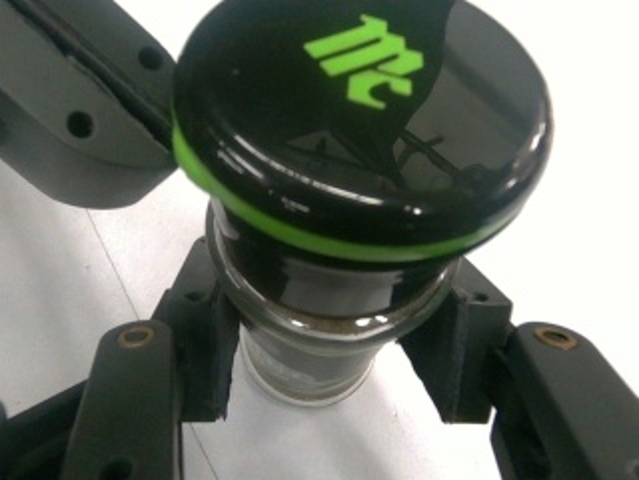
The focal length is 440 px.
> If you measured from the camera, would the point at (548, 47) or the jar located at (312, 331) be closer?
jar located at (312, 331)
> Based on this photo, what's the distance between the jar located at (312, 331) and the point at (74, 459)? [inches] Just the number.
1.2
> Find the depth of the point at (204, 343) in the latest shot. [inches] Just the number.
2.5
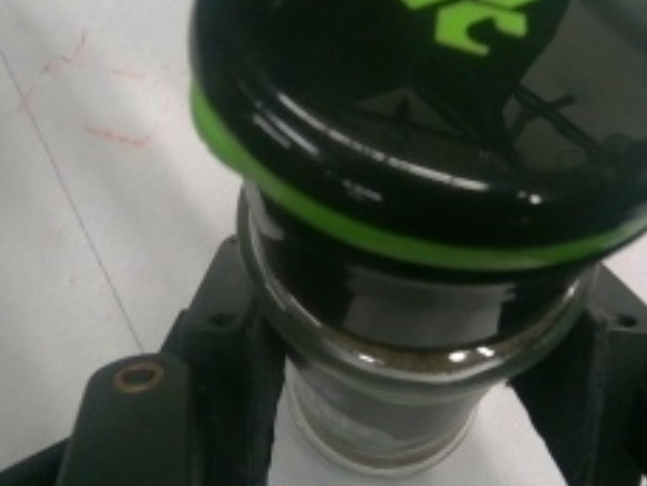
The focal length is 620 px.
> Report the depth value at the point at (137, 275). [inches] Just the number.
6.1
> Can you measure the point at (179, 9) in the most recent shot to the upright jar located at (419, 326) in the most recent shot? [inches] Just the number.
7.1
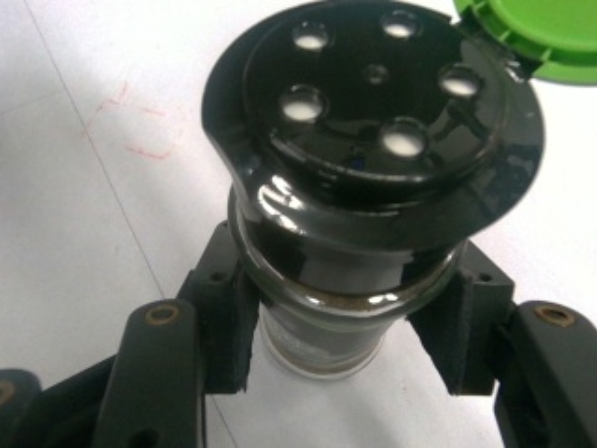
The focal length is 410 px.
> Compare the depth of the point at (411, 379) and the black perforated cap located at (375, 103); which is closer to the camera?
black perforated cap located at (375, 103)
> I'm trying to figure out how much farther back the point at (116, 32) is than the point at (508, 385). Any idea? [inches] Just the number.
5.7
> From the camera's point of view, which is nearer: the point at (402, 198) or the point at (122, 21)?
point at (402, 198)
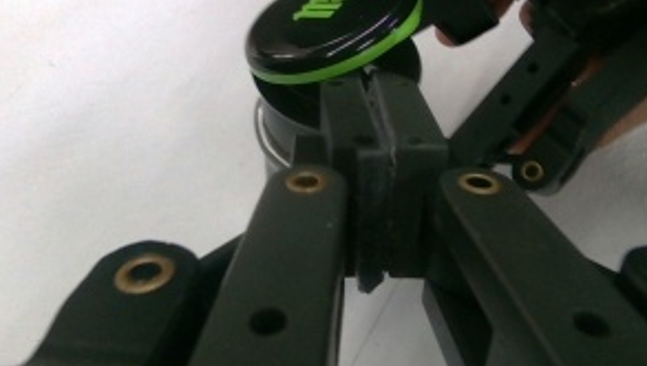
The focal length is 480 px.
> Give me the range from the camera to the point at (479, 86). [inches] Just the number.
9.7
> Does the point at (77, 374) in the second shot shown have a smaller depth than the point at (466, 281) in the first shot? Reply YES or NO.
NO.
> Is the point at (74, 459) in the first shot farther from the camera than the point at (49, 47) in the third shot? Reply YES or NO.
NO.
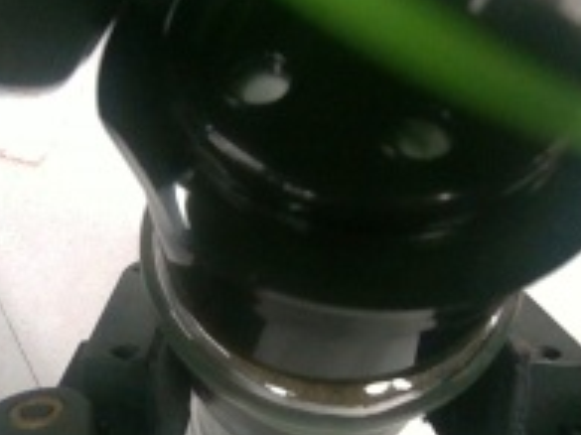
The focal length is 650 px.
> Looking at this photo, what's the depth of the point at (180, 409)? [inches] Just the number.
3.1
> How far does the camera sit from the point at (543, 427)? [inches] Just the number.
2.8
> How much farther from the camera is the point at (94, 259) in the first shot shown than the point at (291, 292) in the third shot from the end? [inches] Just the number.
3.7
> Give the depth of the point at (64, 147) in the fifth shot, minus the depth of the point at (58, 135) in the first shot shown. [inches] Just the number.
4.8
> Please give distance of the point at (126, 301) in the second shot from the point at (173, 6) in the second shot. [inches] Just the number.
4.1
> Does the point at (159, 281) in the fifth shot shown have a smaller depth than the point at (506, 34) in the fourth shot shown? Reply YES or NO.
YES.
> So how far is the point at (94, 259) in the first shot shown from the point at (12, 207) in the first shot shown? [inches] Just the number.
1.7
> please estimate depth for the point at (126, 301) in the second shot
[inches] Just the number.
6.0
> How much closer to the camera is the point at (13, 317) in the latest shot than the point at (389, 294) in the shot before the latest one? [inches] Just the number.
1.9
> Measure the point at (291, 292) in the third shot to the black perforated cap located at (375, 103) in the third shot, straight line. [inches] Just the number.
1.1
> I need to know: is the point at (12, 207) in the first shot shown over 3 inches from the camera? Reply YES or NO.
YES.
